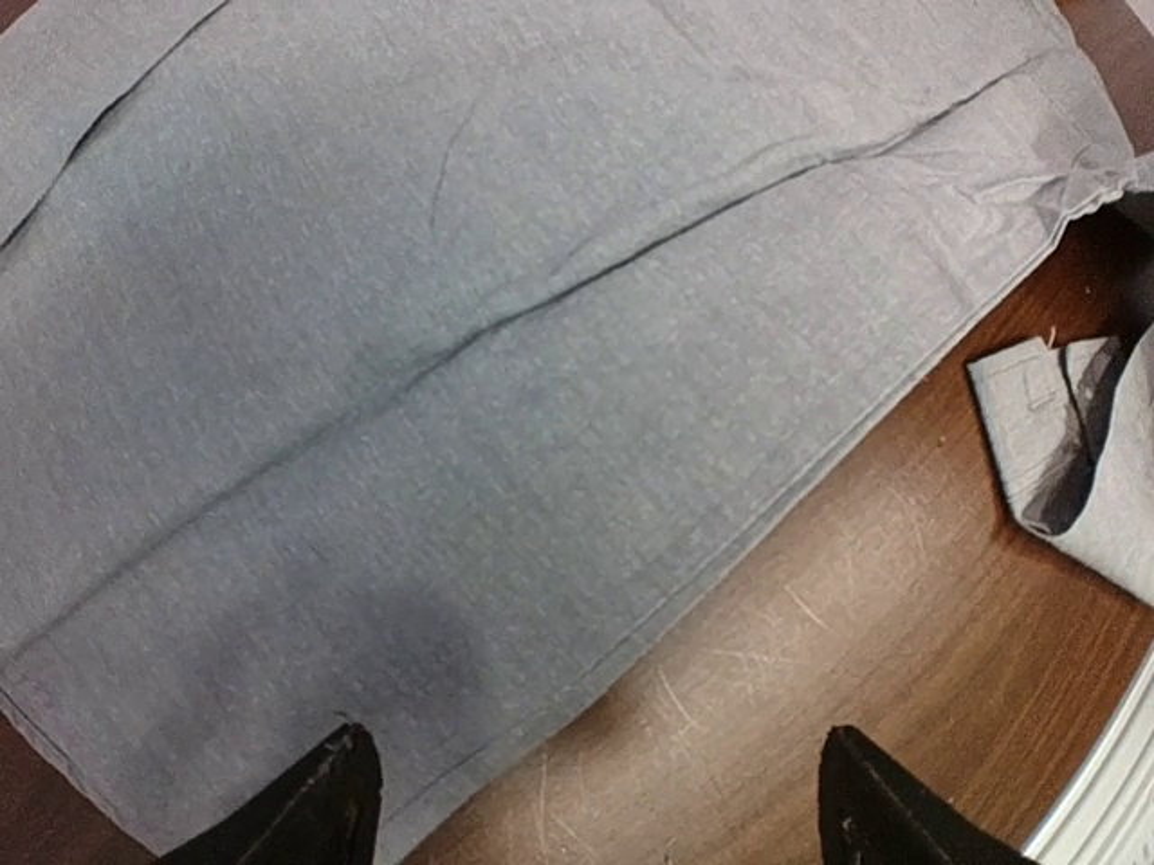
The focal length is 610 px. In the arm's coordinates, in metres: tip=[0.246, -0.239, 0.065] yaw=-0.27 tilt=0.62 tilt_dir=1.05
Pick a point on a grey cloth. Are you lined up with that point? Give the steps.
Grey cloth: at (435, 328)
Spot straight below the gripper: (561, 694)
Offset right in the picture ≈ -0.035 m
Offset up in the picture ≈ 0.092 m
Picture right, in the arm's axes = (cos(yaw), sin(yaw)) = (cos(-0.27), sin(-0.27)) = (0.964, -0.267)
Picture up, in the arm's axes = (-sin(yaw), cos(yaw)) = (0.267, 0.964)
Move = offset right × picture right + offset up × picture up = -0.035 × (0.964, -0.267) + 0.092 × (0.267, 0.964) = (-0.009, 0.098) m
Target = tip + move = (0.246, -0.239) + (-0.009, 0.098) = (0.237, -0.141) m
Distance to move = √((-0.009)² + 0.098²) = 0.098 m
Lined up (within 0.02 m)? 0.098 ≥ 0.02, so no
